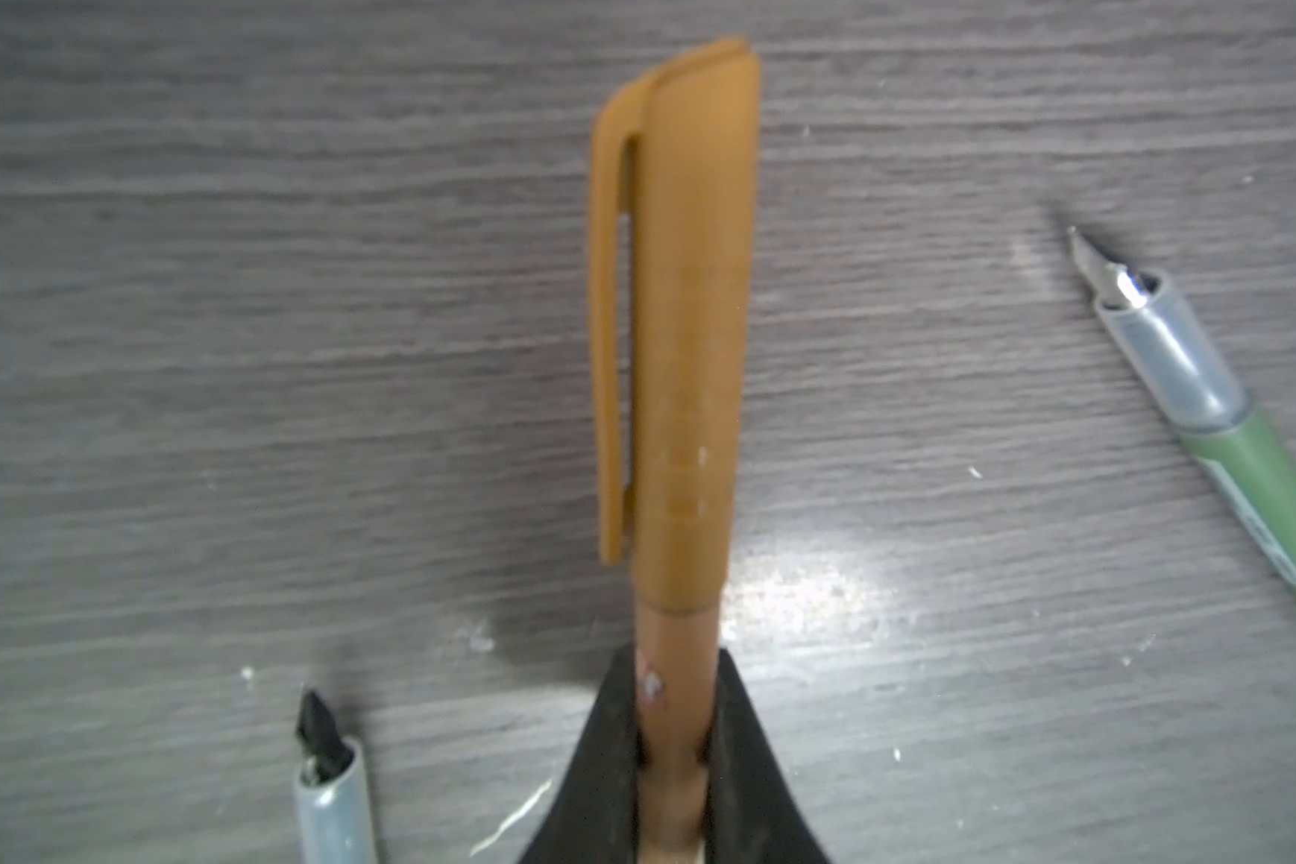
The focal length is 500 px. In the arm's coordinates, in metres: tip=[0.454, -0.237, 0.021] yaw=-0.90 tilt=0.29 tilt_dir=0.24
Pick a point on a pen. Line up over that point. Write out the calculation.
Pen: pixel (1227, 433)
Spot straight below the gripper: (662, 685)
Error right in the image ≈ 0.100 m
Error up in the image ≈ 0.044 m
Image right, in the arm's axes = (cos(yaw), sin(yaw)) = (cos(-0.90), sin(-0.90)) = (0.622, -0.783)
Image up, in the arm's axes = (-sin(yaw), cos(yaw)) = (0.783, 0.622)
Move = error right × image right + error up × image up = 0.100 × (0.622, -0.783) + 0.044 × (0.783, 0.622) = (0.097, -0.051) m
New position = tip + move = (0.454, -0.237) + (0.097, -0.051) = (0.551, -0.288) m
Distance to move = √(0.097² + (-0.051)²) = 0.110 m
Lined up before the move (within 0.02 m)? 0.110 ≥ 0.02, so no
